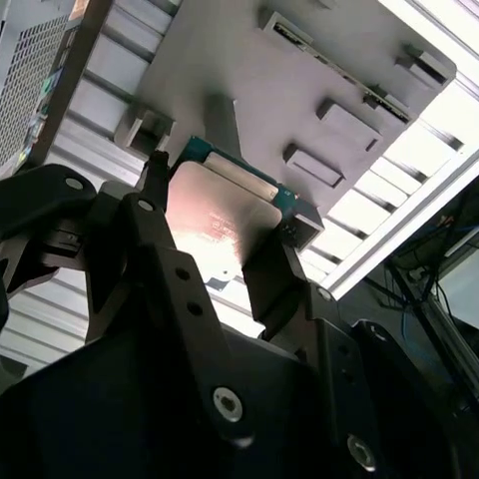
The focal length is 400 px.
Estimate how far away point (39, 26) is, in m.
0.211
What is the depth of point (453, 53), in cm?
31.5
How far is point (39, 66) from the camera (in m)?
0.253
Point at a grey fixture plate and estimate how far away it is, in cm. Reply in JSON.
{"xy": [217, 50], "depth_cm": 31.7}
